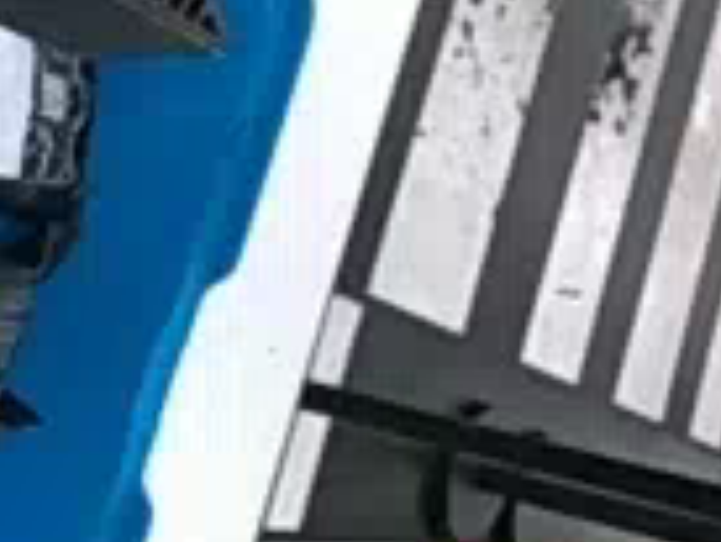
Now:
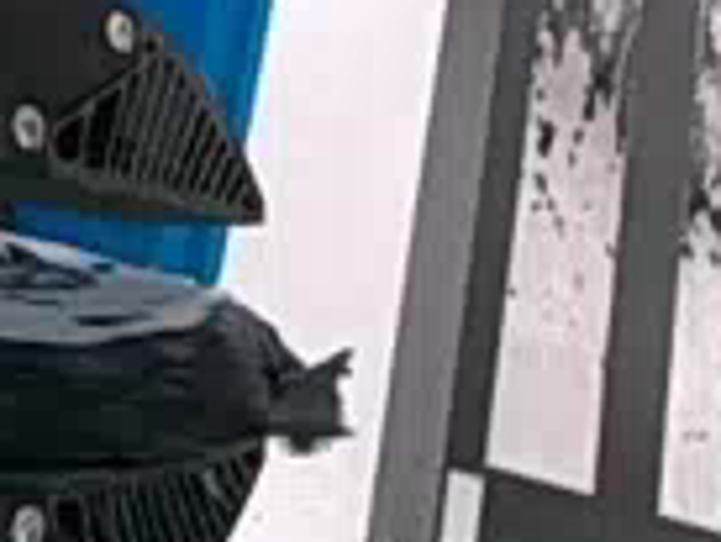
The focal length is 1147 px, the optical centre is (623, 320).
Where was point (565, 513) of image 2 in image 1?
[433, 348]
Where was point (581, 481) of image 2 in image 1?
[454, 321]
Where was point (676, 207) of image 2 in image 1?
[593, 72]
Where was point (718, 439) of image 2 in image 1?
[589, 298]
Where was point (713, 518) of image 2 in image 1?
[569, 371]
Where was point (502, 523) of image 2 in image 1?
[373, 350]
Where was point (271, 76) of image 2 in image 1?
hidden
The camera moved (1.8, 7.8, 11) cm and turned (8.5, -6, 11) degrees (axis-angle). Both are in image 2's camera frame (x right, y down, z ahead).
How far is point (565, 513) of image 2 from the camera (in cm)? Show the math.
In image 1: (433, 348)
Lens distortion: small
Corrected for the turn = (433, 348) rotated by (-8.5, 6, -11) degrees = (577, 543)
Shift in y = 543 - 513 = 30 px
Pixels from centre = 543 - 320 = 223 px
Depth = (focal length * move down - pixels from centre * move ahead) / shift = (1147 * 7.8 - 223 * 11) / 30 = (8946.6 - 2453) / 30 = 6493.6 / 30 = 216.5 cm
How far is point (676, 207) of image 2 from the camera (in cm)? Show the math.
In image 1: (593, 72)
Lens distortion: small
Corrected for the turn = (593, 72) rotated by (-8.5, 6, -11) degrees = (682, 243)
Shift in y = 243 - 207 = 36 px
Pixels from centre = 243 - 320 = -77 px
Depth = (focal length * move down - pixels from centre * move ahead) / shift = (1147 * 7.8 - (-77) * 11) / 36 = (8946.6 - (-847)) / 36 = 9793.6 / 36 = 272.0 cm
